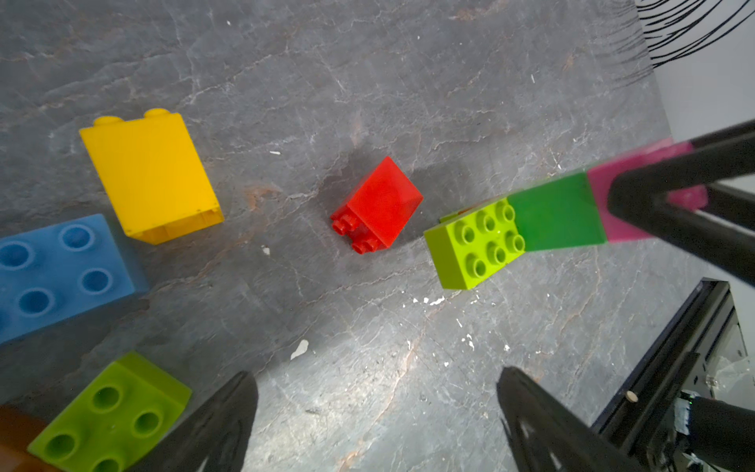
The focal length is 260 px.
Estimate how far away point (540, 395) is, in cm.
7.5
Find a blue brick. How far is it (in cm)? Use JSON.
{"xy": [69, 266], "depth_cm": 9.5}
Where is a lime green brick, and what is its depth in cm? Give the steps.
Pixel: (476, 243)
Opposite edges: (464, 212), (489, 276)
Apparent span = √((489 − 464)² + (276 − 212)²) = 69 px
True span ≈ 3.2 cm
Distance from the camera = focal length × true span ÷ apparent span = 260 × 3.2 ÷ 69 = 12.1 cm
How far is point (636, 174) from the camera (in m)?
0.098
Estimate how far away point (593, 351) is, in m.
0.268
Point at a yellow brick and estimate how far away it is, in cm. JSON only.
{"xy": [142, 153], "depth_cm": 10.0}
